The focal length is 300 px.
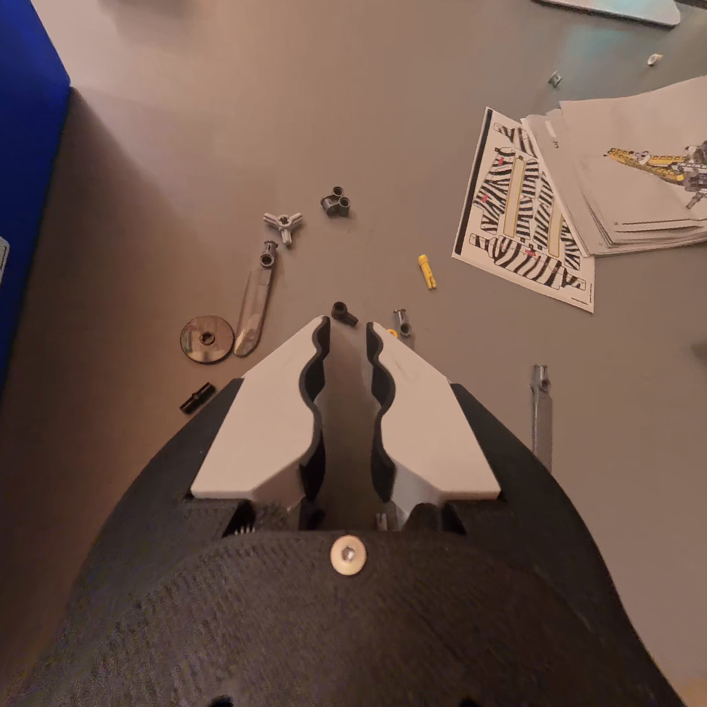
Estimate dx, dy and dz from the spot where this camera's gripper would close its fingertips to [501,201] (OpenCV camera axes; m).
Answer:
(0.105, -0.093, 0.058)

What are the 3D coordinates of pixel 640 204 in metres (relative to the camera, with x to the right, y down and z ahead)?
(0.222, -0.115, 0.229)

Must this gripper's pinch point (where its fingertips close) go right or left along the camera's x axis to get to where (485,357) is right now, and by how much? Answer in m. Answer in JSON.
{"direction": "right", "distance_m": 0.078}

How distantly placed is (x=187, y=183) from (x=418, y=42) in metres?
0.221

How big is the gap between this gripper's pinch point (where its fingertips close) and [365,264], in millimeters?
44

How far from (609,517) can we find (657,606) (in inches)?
1.89

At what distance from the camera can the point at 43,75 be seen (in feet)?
0.457

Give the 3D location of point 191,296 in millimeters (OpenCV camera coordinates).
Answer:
(-81, -28, 148)

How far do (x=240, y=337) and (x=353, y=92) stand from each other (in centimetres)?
19.2

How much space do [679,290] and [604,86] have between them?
0.205 m

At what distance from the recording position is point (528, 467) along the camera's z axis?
2.73 inches

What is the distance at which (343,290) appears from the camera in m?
0.167

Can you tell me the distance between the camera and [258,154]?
17.7cm

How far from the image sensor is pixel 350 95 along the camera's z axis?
8.08 inches

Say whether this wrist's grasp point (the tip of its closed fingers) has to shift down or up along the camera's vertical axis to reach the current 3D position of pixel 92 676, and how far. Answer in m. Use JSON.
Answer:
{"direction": "down", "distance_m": 0.056}

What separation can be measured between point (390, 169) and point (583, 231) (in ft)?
0.489

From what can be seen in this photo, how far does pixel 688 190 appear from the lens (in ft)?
0.770

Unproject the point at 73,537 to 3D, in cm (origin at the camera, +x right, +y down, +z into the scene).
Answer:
(-10.9, 7.2, 11.6)

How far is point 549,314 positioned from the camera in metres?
0.194

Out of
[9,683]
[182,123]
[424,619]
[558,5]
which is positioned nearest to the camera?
[424,619]

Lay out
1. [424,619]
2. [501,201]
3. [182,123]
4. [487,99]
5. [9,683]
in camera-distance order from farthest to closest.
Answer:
1. [487,99]
2. [501,201]
3. [182,123]
4. [9,683]
5. [424,619]

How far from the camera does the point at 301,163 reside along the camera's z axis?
18.3cm

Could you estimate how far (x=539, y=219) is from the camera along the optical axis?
21.4 cm

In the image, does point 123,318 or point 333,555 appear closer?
point 333,555

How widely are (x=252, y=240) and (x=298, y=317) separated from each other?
0.165 feet

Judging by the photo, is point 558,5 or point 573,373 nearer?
point 573,373

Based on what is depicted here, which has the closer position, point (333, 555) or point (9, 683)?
point (333, 555)
